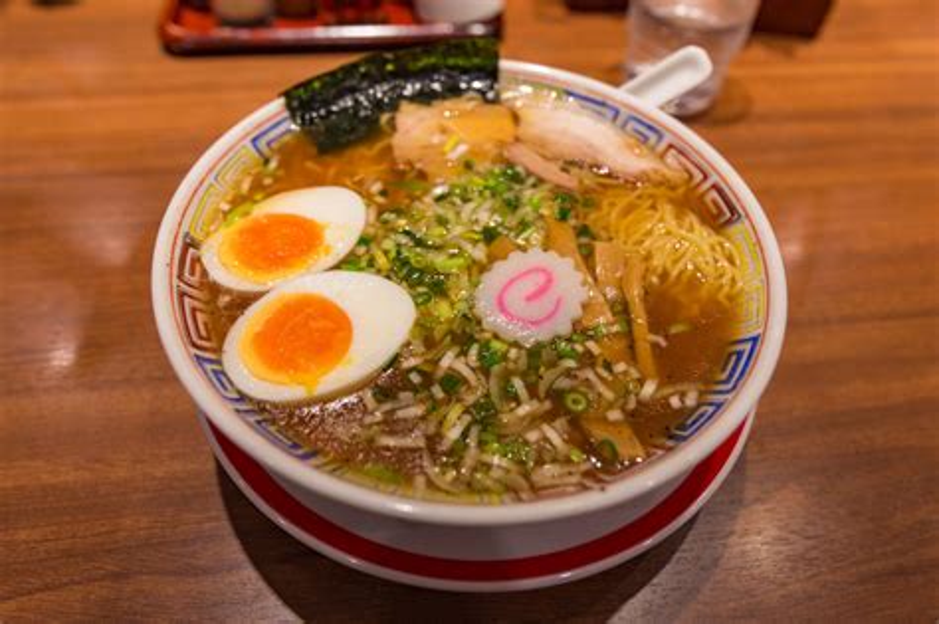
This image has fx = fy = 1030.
- Which one is more in the foreground, the nori seaweed sheet or the soft-boiled egg half near 317,335?
[1] the nori seaweed sheet
[2] the soft-boiled egg half
- [2]
- Under 70 cm from the camera, the bowl rim?
[1] Yes
[2] No
- [1]
- Which has the larger distance to the camera, the pink swirl on fish cake or point 428,70?
[1] the pink swirl on fish cake
[2] point 428,70
- [2]
- Is it point 107,482 or point 563,40 that's closer to the camera?
[1] point 107,482
[2] point 563,40
- [1]
- what is distance of point 476,181 to the camera
[1] 42.3 cm
[2] 64.5 cm
- [1]
